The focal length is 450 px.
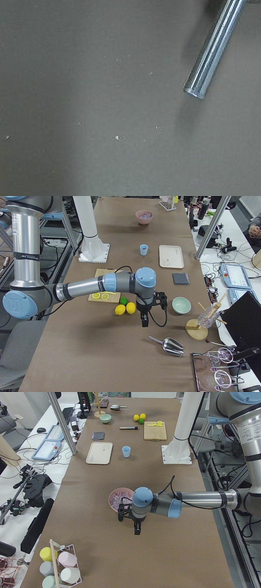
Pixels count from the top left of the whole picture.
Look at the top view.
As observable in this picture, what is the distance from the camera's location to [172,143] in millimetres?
418

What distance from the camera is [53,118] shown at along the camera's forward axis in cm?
41.5

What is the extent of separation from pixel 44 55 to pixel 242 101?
186mm

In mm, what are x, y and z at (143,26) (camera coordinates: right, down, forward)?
(11, -65, 408)

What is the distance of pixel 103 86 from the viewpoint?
0.41 metres

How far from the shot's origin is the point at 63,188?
42.1cm

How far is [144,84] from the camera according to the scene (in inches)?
16.24

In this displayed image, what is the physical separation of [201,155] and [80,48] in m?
0.15

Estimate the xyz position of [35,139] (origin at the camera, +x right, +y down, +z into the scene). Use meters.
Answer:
(-0.085, 0.036, 0.417)

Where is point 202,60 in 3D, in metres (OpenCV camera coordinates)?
(0.058, -0.030, 0.358)

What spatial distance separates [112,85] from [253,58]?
13.3cm

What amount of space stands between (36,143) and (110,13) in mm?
134

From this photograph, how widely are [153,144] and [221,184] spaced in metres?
0.07

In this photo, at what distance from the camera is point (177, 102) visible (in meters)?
0.41

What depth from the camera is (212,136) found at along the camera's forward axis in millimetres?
417

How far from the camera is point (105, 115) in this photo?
41.5 centimetres

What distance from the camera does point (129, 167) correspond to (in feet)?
1.38

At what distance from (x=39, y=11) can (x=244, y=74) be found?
0.648 feet
